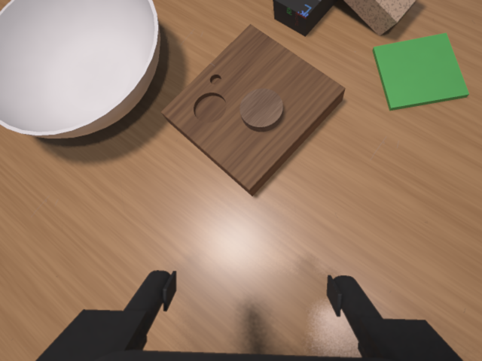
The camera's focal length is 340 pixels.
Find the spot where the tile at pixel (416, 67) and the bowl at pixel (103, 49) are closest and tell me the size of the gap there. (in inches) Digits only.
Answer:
7.5
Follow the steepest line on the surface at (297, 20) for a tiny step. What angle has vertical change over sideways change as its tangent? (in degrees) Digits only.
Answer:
90
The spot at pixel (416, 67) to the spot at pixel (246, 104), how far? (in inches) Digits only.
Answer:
6.0
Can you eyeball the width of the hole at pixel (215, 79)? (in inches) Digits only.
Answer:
0.4
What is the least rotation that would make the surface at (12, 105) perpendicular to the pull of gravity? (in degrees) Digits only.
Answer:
60
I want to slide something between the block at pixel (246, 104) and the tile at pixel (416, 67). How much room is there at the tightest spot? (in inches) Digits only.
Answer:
1.4
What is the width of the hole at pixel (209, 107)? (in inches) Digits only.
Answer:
1.2
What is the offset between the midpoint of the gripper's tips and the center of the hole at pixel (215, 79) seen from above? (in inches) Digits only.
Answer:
7.2
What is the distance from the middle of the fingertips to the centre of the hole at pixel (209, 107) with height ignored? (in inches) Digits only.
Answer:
6.2
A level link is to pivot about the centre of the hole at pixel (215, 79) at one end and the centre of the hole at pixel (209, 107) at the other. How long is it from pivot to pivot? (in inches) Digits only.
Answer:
1.1
